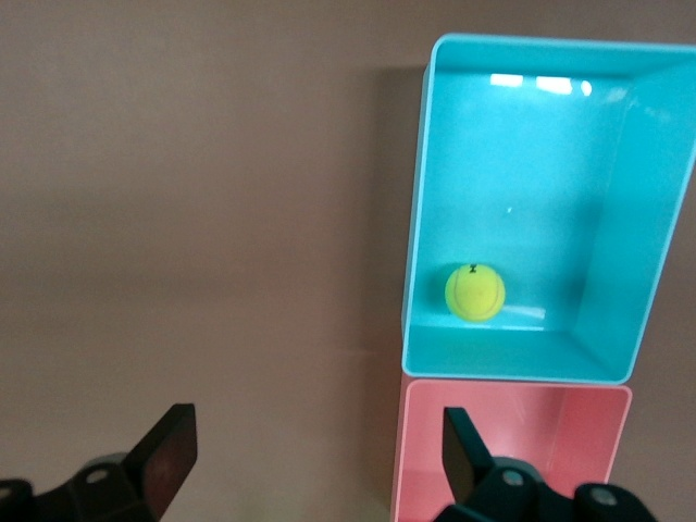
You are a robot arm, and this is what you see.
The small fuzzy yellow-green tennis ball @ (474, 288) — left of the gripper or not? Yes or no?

No

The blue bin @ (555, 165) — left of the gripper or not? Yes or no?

No

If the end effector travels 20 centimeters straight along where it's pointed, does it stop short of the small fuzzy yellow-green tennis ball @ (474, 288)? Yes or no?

Yes

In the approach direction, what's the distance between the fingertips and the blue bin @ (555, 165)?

0.319 meters

